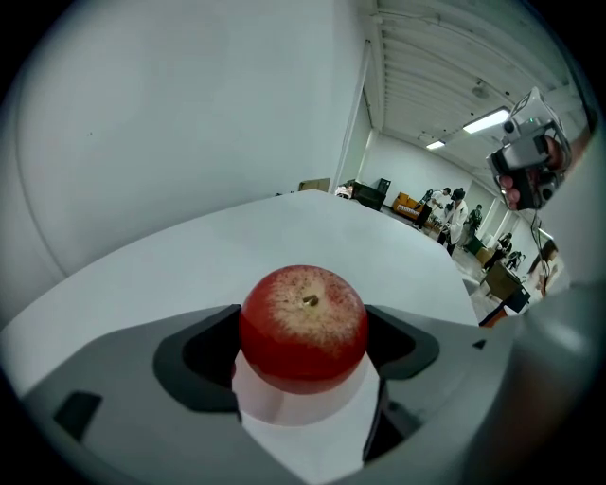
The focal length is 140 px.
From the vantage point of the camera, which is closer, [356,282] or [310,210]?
[356,282]

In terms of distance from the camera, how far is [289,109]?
48.9cm

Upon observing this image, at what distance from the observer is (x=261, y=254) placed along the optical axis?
8.54 inches

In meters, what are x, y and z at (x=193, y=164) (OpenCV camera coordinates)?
(-0.289, -0.200, 0.293)

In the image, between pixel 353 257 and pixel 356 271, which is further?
pixel 353 257

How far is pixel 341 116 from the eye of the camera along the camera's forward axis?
3.277ft

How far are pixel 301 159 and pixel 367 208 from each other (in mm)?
491

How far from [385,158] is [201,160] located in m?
5.655

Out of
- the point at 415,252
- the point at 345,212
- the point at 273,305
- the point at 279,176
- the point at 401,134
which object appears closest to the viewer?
the point at 273,305

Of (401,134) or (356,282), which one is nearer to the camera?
(356,282)

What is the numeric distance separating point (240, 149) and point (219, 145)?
0.085m

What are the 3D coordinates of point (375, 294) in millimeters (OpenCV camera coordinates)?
(105, 79, 189)

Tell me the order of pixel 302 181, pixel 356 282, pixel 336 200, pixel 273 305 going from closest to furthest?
pixel 273 305
pixel 356 282
pixel 336 200
pixel 302 181

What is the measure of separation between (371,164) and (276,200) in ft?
17.668

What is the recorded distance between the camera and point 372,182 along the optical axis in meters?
4.697

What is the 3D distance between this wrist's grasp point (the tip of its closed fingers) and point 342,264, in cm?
13.4

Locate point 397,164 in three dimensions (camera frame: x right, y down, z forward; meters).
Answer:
(3.265, -2.671, 4.129)

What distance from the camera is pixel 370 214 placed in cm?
48.5

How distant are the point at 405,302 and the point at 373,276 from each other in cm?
6.6

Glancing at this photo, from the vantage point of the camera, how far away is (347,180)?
10.856 ft

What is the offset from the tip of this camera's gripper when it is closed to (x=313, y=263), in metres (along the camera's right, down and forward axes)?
(0.008, -0.017, 0.112)

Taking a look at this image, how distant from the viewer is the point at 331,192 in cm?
163.3

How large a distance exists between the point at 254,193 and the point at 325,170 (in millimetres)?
835

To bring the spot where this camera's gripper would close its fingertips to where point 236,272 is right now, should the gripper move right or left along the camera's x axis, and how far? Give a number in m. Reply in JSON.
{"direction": "left", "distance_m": 0.098}

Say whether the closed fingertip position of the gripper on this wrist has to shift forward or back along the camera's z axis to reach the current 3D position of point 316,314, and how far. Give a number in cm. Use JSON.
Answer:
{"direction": "back", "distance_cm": 3.6}

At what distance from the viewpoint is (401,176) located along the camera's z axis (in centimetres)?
424.6

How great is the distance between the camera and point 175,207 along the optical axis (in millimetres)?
296
